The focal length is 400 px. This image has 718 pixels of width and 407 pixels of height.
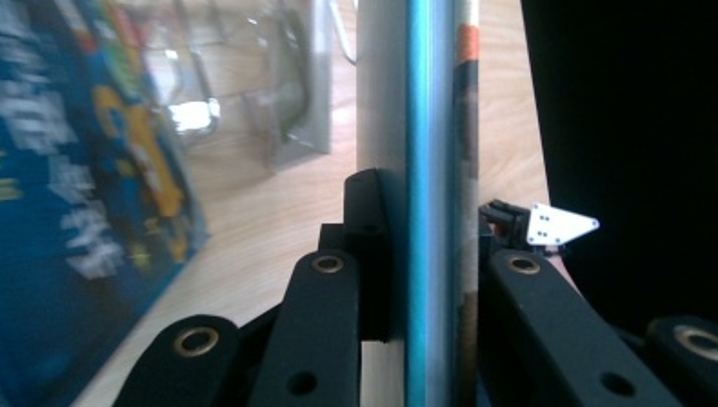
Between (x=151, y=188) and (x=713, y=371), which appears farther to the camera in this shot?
(x=151, y=188)

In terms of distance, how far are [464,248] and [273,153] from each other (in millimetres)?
373

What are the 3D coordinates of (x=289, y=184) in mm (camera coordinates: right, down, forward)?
(-79, -22, 453)

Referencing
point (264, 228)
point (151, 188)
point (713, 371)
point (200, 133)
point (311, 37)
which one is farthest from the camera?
point (264, 228)

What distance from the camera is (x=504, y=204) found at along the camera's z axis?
0.57m

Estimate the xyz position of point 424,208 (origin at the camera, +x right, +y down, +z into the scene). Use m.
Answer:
(0.011, 0.001, 0.064)

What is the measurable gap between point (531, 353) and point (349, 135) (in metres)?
0.46

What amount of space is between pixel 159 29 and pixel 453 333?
1.374 feet

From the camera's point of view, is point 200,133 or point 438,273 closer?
point 438,273

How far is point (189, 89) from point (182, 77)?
0.01 meters

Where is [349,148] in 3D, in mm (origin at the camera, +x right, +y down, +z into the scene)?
(-11, -71, 503)

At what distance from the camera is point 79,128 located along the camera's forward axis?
0.616 ft

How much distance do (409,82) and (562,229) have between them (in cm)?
51.5

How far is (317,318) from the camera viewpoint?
62mm

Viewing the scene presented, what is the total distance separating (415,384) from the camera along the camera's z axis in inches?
2.55

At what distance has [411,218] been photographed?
0.07 metres

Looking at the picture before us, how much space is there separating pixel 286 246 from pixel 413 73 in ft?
1.31

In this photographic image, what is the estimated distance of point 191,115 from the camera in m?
0.39

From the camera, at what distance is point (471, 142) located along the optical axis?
0.203 ft

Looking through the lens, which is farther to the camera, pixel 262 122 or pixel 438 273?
pixel 262 122

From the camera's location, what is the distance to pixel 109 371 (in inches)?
13.61

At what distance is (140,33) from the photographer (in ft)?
1.20

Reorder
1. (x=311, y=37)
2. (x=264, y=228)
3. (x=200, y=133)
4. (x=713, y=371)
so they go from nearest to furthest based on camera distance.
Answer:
(x=713, y=371) < (x=311, y=37) < (x=200, y=133) < (x=264, y=228)
